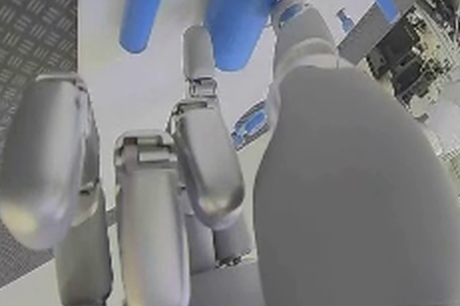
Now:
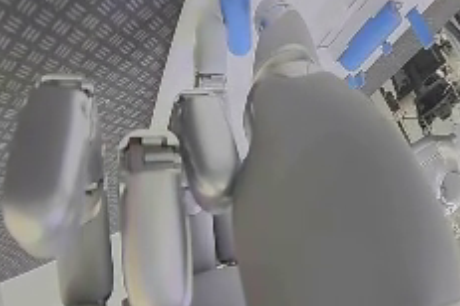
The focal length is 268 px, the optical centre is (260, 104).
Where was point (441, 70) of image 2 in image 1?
[416, 48]
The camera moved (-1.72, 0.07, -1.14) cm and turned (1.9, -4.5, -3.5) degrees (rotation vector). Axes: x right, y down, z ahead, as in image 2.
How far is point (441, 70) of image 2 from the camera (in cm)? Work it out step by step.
Match in image 1: (416, 48)
Lens distortion: too large to triangulate
Depth ≈ 143.0 cm
